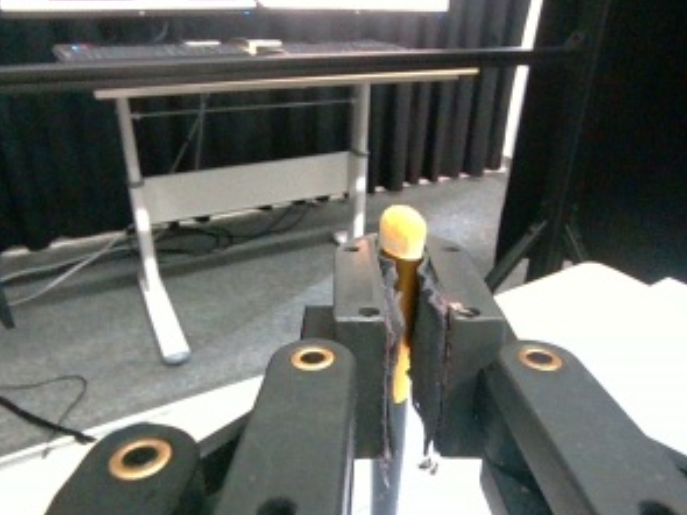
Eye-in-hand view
Pixel (154,364) sits 1.39 metres from the camera.
From the lens, pixel (662,85) is about 1.23 metres away.
Of the pair pixel (175,360) and pixel (394,22), the one farther out is pixel (394,22).
